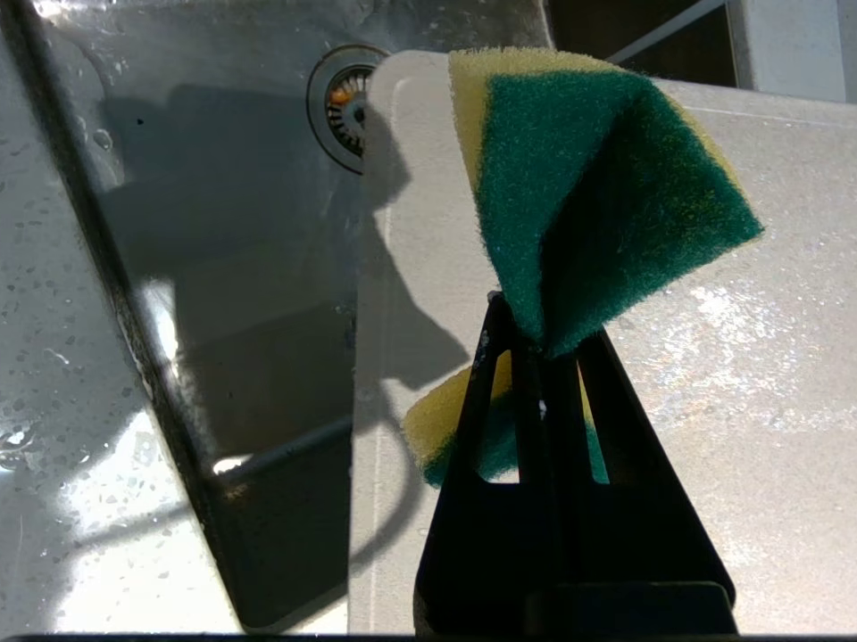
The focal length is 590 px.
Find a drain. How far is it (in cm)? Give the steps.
Position in the image: (341, 74)
Opposite edges: (329, 155), (352, 45)
Size in the image = sqrt((352 - 329)**2 + (155 - 45)**2) = 112 px
Actual size ~ 10.4 cm
Distance from the camera = focal length * actual size / size in the image = 590 * 10.4 / 112 = 54.8 cm
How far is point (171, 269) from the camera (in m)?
0.45
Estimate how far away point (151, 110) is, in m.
0.44
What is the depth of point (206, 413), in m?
0.46
